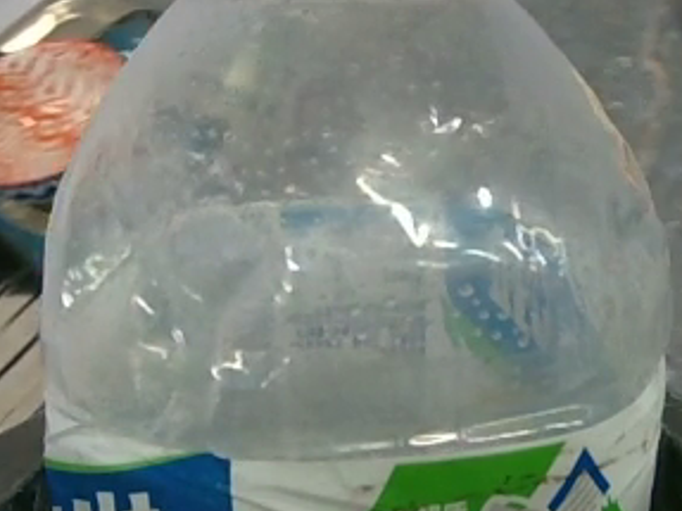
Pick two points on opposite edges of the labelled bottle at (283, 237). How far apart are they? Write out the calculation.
Actual size ≈ 6.0 cm
Edges: (48, 237), (661, 237)
Size in the image = 661 − 48 = 613 px
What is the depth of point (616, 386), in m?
0.083
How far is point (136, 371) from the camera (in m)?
0.075
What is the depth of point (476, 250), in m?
0.079
